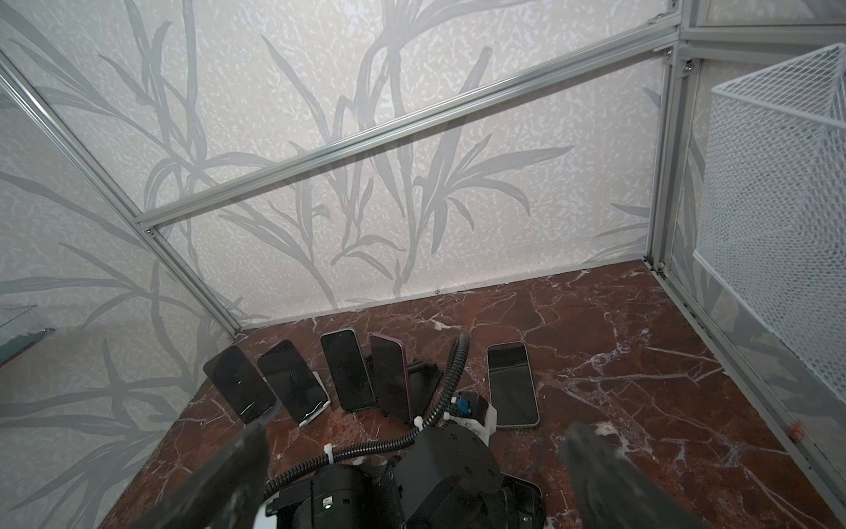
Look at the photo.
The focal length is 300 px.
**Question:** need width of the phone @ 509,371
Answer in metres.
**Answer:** 0.072 metres.

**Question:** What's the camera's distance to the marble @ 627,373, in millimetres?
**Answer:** 464 millimetres.

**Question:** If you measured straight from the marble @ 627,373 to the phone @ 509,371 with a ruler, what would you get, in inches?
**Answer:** 6.9 inches.

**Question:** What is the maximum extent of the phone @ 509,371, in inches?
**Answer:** 5.6 inches.

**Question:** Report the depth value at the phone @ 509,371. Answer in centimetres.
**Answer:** 52.4 centimetres.

